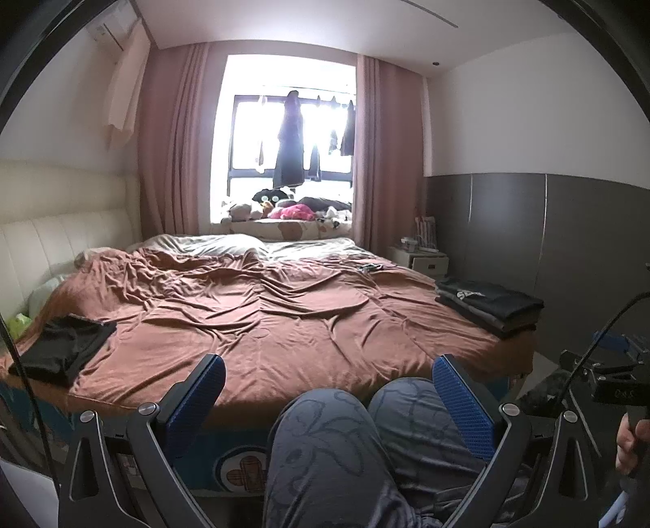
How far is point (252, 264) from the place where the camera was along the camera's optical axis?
3.897ft

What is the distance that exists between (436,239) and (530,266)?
3.221 feet

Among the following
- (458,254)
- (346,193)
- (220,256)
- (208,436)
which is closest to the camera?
(208,436)

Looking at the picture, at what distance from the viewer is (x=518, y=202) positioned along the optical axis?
1.254 metres

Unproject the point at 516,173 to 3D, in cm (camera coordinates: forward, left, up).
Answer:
(123.2, -129.4, 73.7)

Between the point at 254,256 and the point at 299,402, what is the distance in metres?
0.999

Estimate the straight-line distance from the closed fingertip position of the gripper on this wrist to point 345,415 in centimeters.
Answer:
21.3

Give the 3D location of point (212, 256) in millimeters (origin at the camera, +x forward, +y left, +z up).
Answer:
(1239, 608, 129)

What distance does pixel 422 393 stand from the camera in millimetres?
338

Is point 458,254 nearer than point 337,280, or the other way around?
point 337,280

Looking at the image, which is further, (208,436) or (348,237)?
(348,237)

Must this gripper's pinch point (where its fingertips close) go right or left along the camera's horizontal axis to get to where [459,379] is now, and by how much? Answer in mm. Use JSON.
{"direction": "right", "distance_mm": 57}

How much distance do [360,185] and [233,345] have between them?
1759 mm

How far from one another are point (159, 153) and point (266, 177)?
124.8 cm

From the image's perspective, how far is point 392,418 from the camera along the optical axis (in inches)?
12.88

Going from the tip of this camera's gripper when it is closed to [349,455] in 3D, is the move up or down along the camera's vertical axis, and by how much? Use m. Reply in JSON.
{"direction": "down", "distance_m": 0.164}

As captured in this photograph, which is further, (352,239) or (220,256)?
(352,239)

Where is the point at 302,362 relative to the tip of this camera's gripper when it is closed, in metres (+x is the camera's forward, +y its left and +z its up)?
(0.358, 0.049, -0.130)

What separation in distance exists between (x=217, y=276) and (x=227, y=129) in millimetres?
1856

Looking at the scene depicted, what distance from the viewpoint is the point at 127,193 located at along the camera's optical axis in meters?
1.395

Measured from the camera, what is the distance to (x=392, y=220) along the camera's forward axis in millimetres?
2111

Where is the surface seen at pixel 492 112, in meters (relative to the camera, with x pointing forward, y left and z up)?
(1.272, -1.267, 1.287)

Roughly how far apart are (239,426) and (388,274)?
0.908 m

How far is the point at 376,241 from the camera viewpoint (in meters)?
2.099

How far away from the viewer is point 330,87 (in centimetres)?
217.9

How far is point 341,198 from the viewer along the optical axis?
247.0 cm

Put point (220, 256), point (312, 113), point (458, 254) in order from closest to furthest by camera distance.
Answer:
1. point (220, 256)
2. point (458, 254)
3. point (312, 113)
